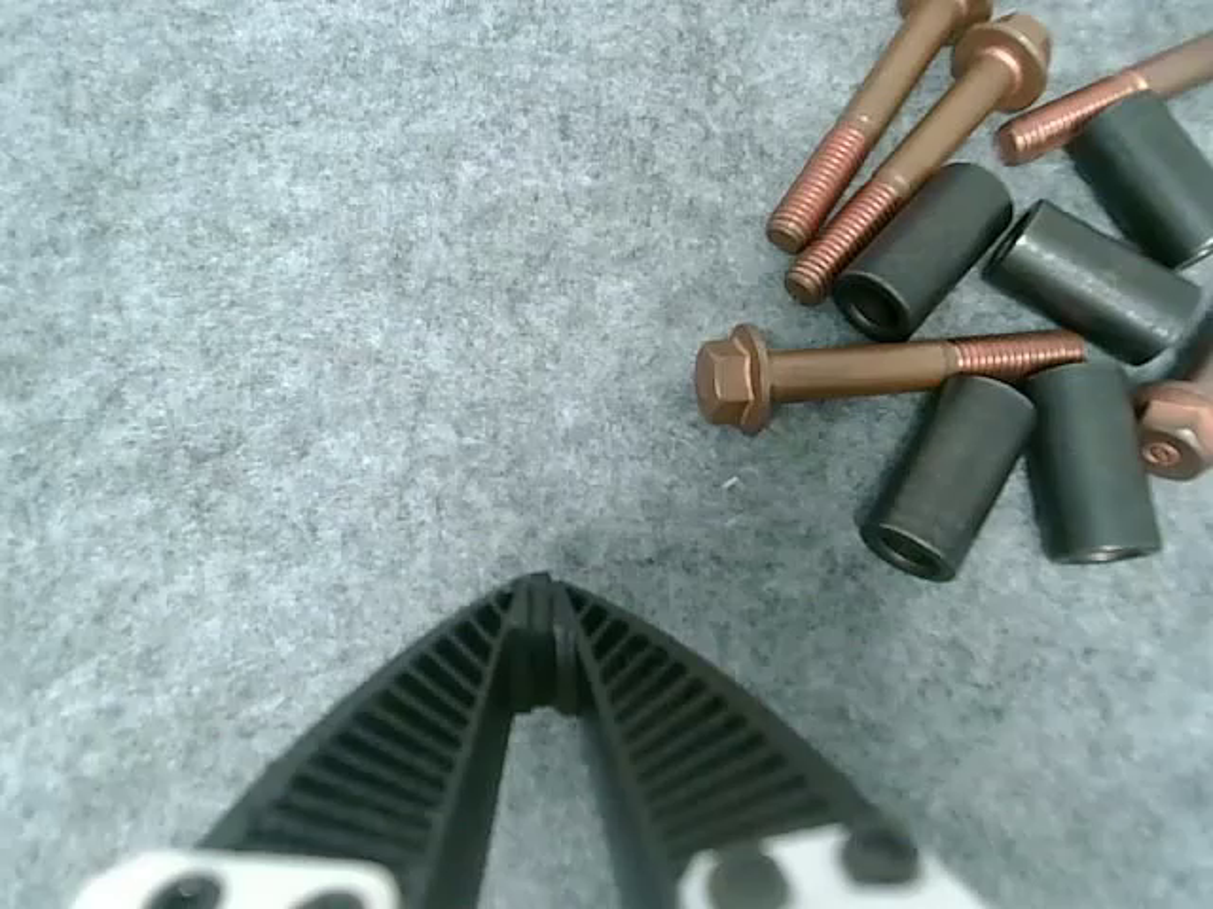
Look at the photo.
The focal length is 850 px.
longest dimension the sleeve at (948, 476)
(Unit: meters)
0.037m
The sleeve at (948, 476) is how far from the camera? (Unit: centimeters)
14.7cm
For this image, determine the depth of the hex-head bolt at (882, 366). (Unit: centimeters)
15.8cm
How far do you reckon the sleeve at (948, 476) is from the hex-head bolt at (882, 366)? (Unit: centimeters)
2.4cm
